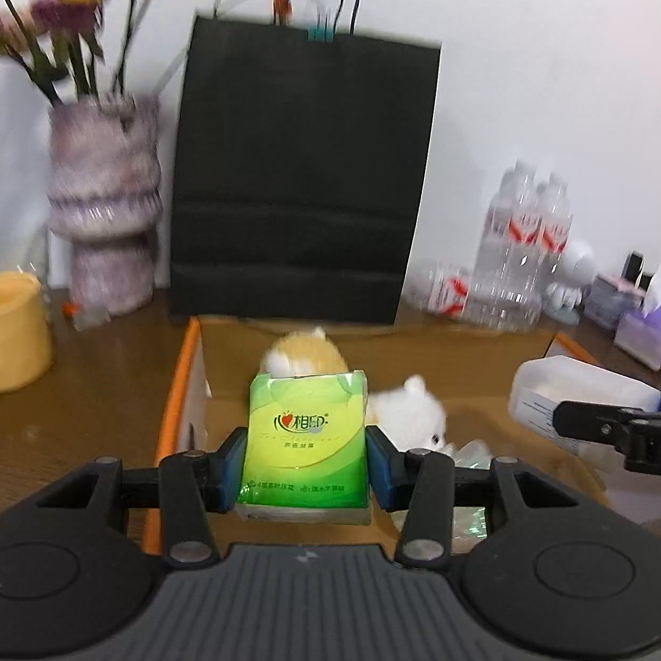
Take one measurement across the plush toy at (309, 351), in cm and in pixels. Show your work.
Actual size ~ 4.8 cm
Endpoints: (264, 355), (337, 350)
Size in pixels = sqrt((337 - 264)**2 + (355 - 350)**2) = 73 px
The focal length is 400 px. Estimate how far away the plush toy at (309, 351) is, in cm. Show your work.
Depth = focal length * actual size / size in pixels = 400 * 4.8 / 73 = 26.3 cm
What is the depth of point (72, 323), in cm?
38.6
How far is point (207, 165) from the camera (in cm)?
34.4
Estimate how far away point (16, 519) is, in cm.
5.6
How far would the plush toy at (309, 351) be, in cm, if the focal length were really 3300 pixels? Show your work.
Depth = focal length * actual size / size in pixels = 3300 * 4.8 / 73 = 217.0 cm
